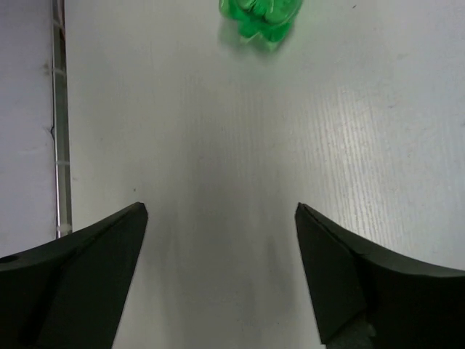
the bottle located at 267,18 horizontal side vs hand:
right
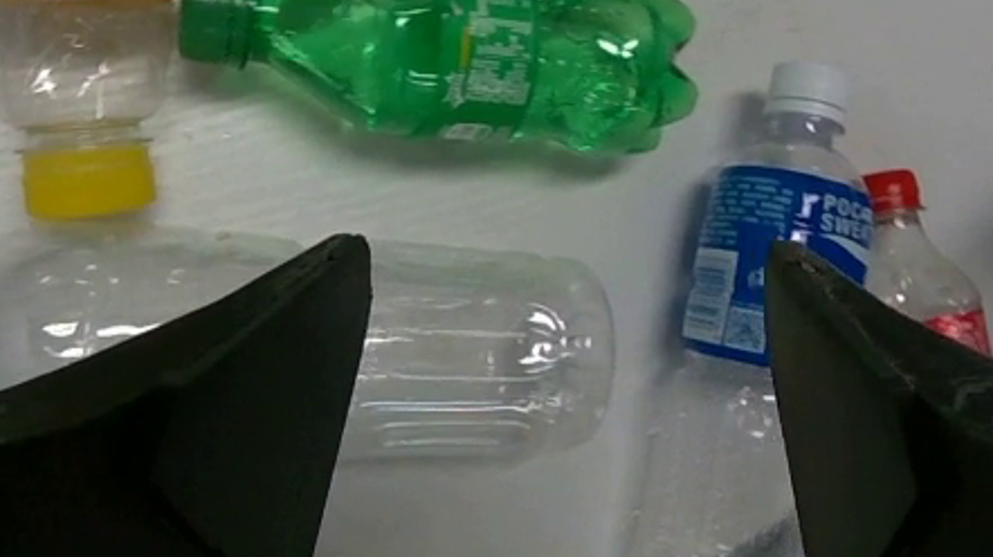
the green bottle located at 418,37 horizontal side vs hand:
left
